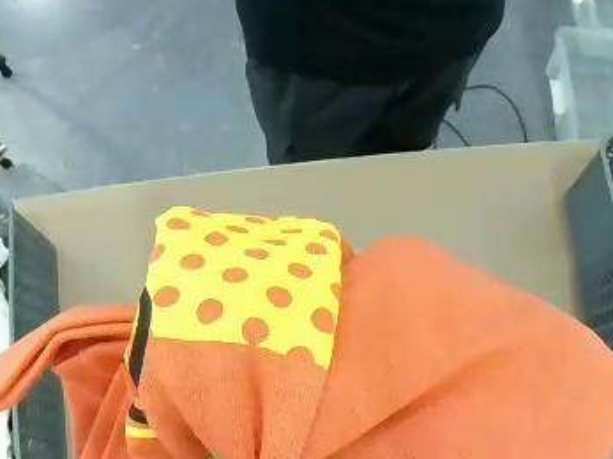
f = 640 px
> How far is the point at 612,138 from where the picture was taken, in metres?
0.540 metres
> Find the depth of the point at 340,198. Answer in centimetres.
65.8 centimetres
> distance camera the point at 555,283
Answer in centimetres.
63.1 centimetres
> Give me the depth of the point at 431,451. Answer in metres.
0.132 metres
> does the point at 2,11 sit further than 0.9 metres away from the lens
Yes
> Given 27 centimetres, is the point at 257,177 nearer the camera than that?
No
